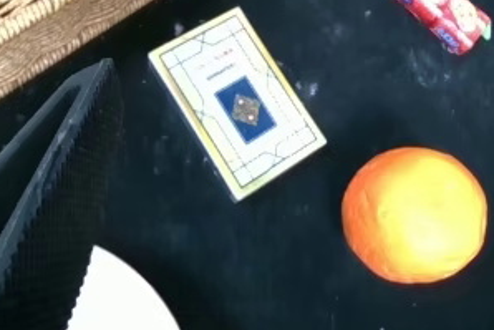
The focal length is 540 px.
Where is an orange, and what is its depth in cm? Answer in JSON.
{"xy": [416, 216], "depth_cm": 25.0}
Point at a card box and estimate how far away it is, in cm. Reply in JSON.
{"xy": [237, 101], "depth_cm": 29.9}
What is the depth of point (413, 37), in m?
0.35
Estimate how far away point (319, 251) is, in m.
0.30
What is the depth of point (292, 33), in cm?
33.4
